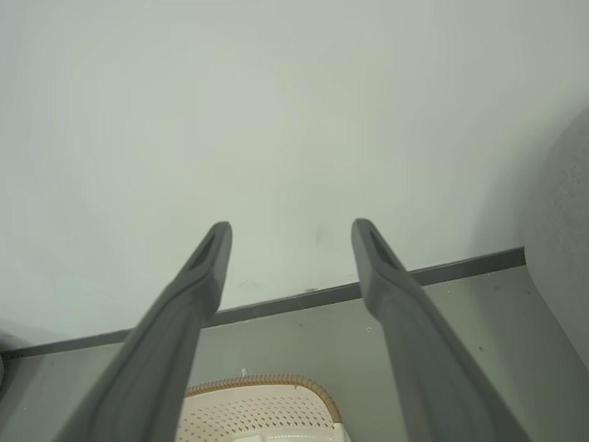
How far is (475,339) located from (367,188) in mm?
299

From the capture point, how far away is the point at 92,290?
0.625 meters

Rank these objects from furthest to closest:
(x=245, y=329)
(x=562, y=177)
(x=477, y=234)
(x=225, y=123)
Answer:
(x=245, y=329) → (x=477, y=234) → (x=225, y=123) → (x=562, y=177)

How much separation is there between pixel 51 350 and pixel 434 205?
1085mm

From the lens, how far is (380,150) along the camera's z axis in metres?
0.380

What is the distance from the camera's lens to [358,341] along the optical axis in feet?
1.803

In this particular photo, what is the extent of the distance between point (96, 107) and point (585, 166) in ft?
1.651

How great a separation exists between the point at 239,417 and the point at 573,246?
481mm

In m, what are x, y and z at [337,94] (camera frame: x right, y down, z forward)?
(0.048, -0.140, 0.333)

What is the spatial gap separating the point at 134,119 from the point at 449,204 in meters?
0.436

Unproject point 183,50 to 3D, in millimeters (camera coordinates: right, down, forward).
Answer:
(-115, -179, 302)

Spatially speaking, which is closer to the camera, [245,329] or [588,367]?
[588,367]

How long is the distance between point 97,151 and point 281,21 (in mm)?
292

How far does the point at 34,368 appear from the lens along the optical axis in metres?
0.829

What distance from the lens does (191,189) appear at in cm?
43.0

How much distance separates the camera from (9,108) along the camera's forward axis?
1.132 feet

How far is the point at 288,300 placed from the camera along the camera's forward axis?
2.033ft

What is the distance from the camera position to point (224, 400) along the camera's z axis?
17.04 inches

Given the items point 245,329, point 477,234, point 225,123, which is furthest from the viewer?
point 245,329

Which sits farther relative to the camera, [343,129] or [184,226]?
[184,226]

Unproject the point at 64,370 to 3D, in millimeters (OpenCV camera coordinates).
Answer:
(-631, 413, 777)

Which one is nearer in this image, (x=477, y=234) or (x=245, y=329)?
(x=477, y=234)

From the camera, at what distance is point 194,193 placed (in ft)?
1.426
